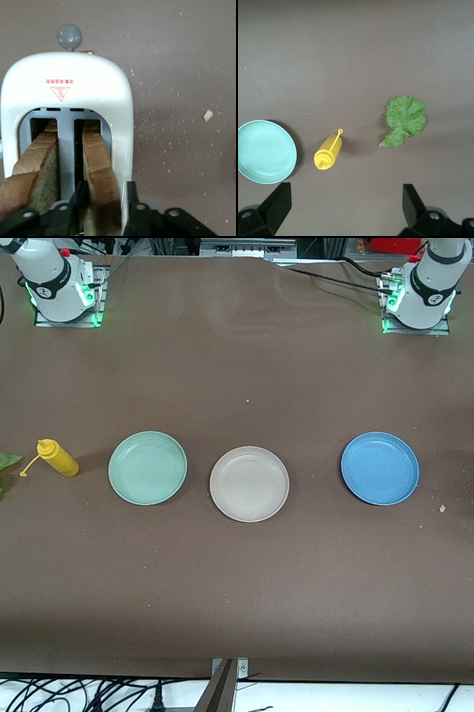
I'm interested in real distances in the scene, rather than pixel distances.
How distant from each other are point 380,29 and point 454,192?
52.8 centimetres

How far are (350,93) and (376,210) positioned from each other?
14.80 inches

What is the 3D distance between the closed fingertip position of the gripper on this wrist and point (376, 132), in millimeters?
399

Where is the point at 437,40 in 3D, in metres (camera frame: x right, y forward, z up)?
(0.218, 0.502, 0.208)

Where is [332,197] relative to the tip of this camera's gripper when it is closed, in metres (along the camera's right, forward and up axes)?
(-0.069, 0.439, -0.193)

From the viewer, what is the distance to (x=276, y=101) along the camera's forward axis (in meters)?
0.56

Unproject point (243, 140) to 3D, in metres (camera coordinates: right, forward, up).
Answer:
(-0.337, 0.576, -0.069)

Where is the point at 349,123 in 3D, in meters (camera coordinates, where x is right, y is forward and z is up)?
(-0.018, 0.557, -0.017)

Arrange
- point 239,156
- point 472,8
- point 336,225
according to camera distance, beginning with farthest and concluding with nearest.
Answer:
point 336,225 → point 239,156 → point 472,8

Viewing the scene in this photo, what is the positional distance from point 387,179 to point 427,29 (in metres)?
0.44

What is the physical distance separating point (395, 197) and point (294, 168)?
0.33 meters

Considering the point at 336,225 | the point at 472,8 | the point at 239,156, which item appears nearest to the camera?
the point at 472,8

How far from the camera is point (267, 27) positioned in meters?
0.53

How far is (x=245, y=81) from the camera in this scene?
555 millimetres

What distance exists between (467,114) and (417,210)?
0.51 metres

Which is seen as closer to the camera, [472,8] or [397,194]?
[472,8]

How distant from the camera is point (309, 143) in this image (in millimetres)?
575

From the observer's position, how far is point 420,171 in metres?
0.57

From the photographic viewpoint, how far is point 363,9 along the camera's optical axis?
0.50 meters

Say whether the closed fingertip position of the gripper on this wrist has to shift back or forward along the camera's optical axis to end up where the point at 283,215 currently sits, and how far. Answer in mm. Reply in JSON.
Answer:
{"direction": "back", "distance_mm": 27}

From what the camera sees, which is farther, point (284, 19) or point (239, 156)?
point (239, 156)

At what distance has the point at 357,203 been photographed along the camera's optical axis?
23.64 inches

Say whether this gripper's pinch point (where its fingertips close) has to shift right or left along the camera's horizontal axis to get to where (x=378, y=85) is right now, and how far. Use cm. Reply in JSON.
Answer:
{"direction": "right", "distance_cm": 7.1}

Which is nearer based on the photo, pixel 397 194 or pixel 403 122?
pixel 403 122

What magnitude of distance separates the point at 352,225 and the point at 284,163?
299 millimetres

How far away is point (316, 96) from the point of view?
550 mm

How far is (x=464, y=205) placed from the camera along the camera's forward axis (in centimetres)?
57.8
